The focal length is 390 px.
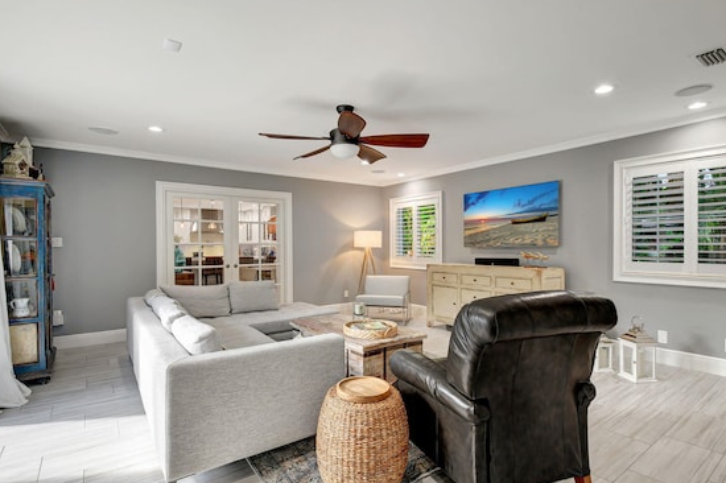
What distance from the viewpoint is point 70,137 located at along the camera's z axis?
429cm

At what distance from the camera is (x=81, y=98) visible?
3128 mm

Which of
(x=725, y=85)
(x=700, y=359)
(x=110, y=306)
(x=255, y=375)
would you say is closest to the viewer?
(x=255, y=375)

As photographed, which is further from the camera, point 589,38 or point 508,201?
point 508,201

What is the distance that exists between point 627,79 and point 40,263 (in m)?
5.00

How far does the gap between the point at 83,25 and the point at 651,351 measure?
5.16m

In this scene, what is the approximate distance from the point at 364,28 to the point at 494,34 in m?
0.74

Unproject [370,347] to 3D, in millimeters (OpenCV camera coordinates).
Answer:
(54, 785, 2841)

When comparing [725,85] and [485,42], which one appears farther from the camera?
[725,85]

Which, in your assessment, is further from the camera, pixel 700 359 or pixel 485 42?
pixel 700 359

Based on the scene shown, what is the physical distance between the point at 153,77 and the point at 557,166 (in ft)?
14.2

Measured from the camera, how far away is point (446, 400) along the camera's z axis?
1.74 m

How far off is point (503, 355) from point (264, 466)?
148 cm

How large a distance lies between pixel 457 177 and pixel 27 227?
515cm

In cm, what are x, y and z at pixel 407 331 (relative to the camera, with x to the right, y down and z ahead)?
(37, 77, 326)

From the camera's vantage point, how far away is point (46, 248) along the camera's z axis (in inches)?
139

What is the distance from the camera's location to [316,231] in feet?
21.3

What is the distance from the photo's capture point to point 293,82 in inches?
112

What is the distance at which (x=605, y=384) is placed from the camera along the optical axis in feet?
11.1

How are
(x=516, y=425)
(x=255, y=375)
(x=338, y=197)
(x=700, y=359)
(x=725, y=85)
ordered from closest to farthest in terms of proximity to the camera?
(x=516, y=425) → (x=255, y=375) → (x=725, y=85) → (x=700, y=359) → (x=338, y=197)

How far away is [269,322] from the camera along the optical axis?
405cm

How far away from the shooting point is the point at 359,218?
7024mm

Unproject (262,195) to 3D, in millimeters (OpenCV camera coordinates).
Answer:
(-1547, -695, 5907)
